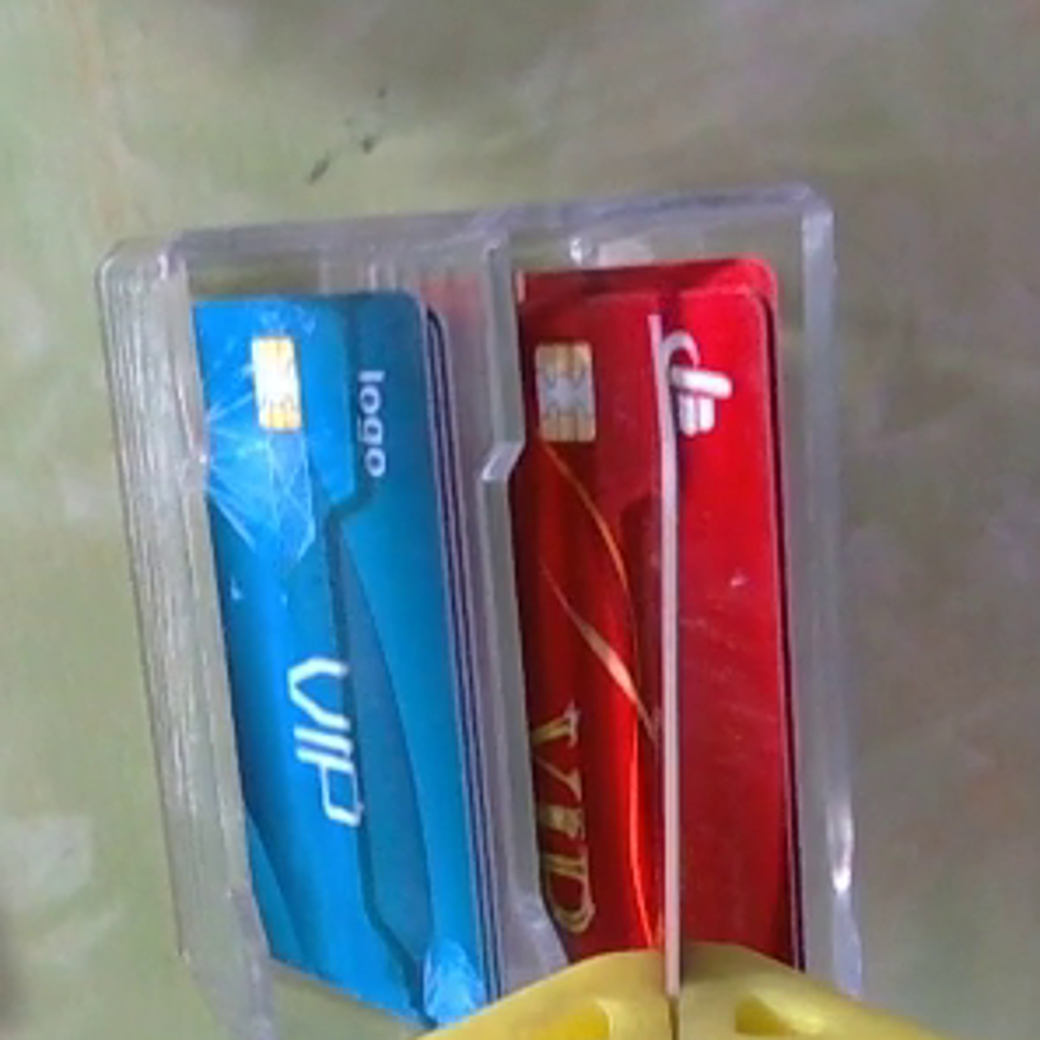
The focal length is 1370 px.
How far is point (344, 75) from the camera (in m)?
0.185
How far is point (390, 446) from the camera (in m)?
0.150
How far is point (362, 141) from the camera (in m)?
0.187
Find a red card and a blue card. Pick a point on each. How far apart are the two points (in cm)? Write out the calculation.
Red card: pixel (726, 590), depth ≈ 14.3 cm
Blue card: pixel (323, 660), depth ≈ 16.3 cm
Difference across the image ≈ 4.8 cm
Depth difference = 16.3 − 14.3 = 2.0 cm
Straight-line distance = √(difference across the image² + depth difference²) = √(4.8² + 2.0²) = 5.2 cm
